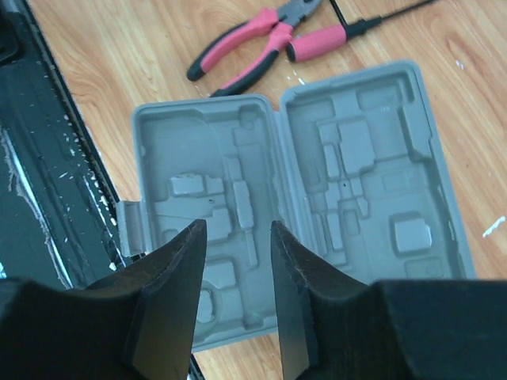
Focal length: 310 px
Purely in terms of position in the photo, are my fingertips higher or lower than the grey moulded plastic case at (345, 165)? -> lower
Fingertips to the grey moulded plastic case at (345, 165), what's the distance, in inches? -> 6.3 inches
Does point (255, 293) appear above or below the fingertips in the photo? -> below
